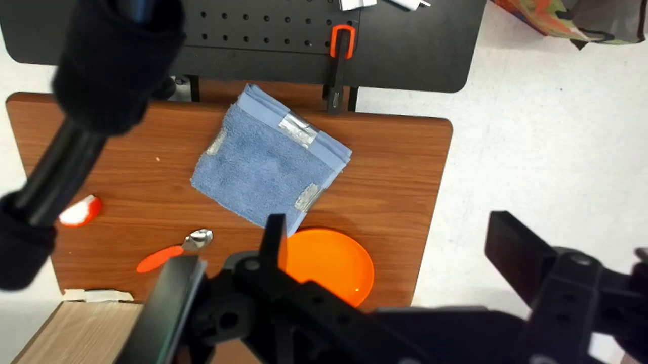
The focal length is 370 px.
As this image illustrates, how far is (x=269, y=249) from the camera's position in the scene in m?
0.126

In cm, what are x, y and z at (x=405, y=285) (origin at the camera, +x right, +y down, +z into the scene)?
(13.9, 17.5, 63.2)

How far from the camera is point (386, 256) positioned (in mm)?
603

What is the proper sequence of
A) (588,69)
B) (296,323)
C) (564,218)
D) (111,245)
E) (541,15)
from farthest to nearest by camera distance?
(564,218)
(588,69)
(541,15)
(111,245)
(296,323)

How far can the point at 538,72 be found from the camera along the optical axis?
3.946ft

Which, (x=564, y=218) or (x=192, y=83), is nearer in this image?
(x=192, y=83)

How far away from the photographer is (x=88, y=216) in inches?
20.59

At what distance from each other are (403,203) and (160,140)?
1.176ft

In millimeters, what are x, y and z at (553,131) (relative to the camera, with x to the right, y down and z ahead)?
(796, -180, 1293)

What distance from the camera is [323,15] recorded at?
43.8 centimetres

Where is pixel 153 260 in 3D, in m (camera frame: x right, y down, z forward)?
(-0.268, 0.120, 0.582)

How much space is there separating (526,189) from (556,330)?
4.900 ft

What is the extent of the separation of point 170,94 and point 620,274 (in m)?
0.516

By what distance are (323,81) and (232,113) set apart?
0.122 meters

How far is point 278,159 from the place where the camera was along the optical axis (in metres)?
0.502

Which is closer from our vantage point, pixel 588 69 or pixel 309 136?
pixel 309 136

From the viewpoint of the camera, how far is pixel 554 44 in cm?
116.5

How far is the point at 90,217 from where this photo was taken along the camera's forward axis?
1.725ft

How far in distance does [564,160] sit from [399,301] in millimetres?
1052

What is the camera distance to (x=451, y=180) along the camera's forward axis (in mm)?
1372

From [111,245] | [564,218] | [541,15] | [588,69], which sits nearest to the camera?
[111,245]

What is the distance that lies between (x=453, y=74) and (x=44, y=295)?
1.509 meters
